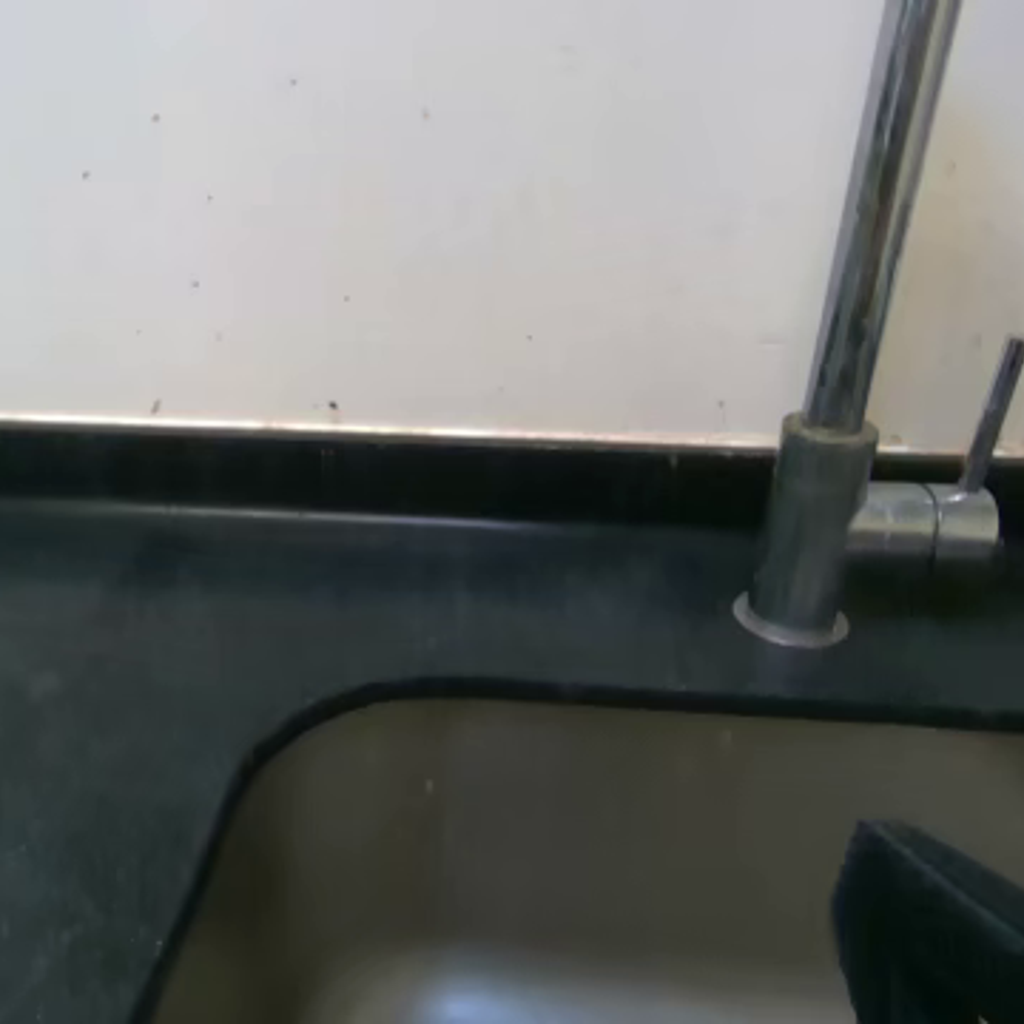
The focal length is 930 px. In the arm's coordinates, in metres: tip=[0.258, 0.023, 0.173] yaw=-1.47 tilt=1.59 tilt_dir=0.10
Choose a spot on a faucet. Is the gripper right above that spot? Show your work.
Faucet: pixel (846, 428)
Going straight down, the gripper lands: below the image
Offset right in the image ≈ 0.171 m
Offset up in the image ≈ 0.274 m
Image right, in the arm's axes = (cos(yaw), sin(yaw)) = (cos(-1.47), sin(-1.47)) = (0.101, -0.995)
Image up, in the arm's axes = (-sin(yaw), cos(yaw)) = (0.995, 0.101)
Move = offset right × image right + offset up × image up = 0.171 × (0.101, -0.995) + 0.274 × (0.995, 0.101) = (0.290, -0.142) m
New position = tip + move = (0.258, 0.023) + (0.290, -0.142) = (0.548, -0.119) m
Distance to move = √(0.290² + (-0.142)²) = 0.323 m
Lined up (within 0.02 m)? 0.323 ≥ 0.02, so no
